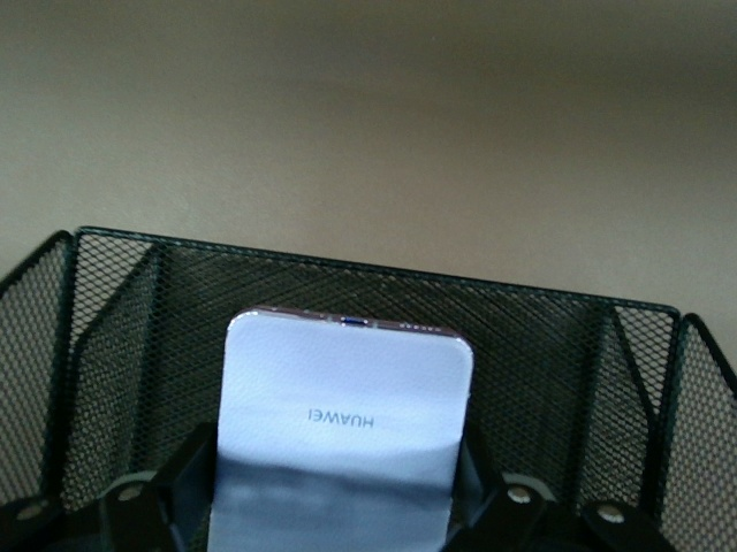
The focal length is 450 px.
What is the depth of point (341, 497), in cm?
13.0
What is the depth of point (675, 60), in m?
0.240
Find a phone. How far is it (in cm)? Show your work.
Pixel: (341, 419)
Edge pixels: (218, 426), (458, 447)
Apparent span = √((458 − 218)² + (447 − 426)²) = 241 px
Real span ≈ 7.0 cm
Distance = focal length × real span / apparent span = 450 × 7.0 / 241 = 13.1 cm
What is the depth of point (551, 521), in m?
0.104
